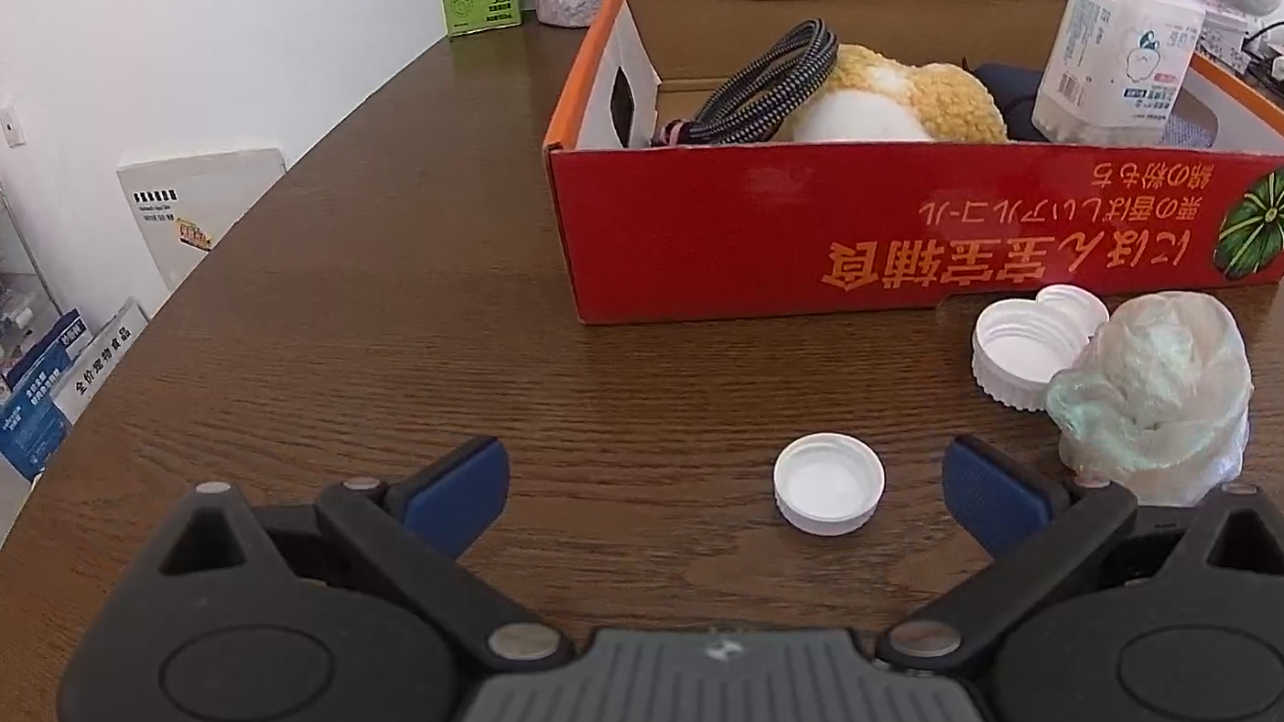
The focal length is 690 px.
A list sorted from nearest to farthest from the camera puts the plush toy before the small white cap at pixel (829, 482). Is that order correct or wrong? wrong
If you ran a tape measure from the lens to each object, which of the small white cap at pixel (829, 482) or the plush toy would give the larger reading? the plush toy
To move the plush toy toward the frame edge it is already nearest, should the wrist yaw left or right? left
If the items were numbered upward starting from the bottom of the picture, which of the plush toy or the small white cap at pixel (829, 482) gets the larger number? the plush toy
